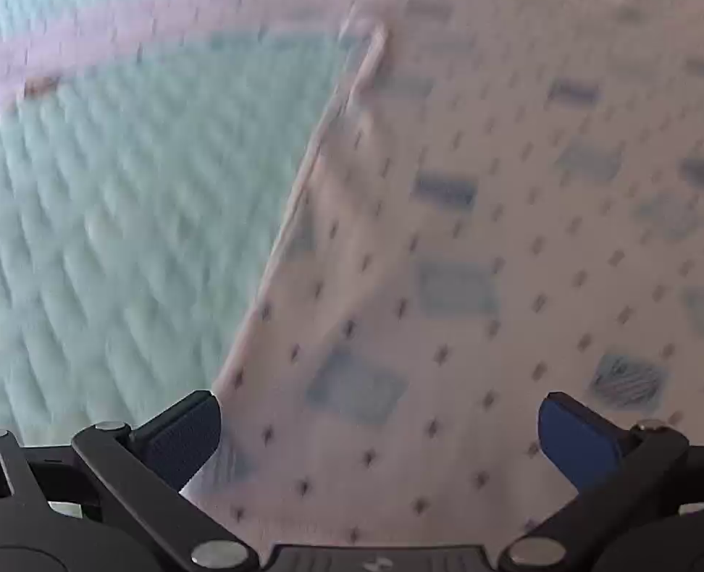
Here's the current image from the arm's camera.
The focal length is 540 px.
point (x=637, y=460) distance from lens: 84 millimeters
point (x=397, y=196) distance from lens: 290 millimeters
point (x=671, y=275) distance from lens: 241 millimeters
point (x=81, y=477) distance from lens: 89 millimeters
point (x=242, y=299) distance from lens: 253 millimeters
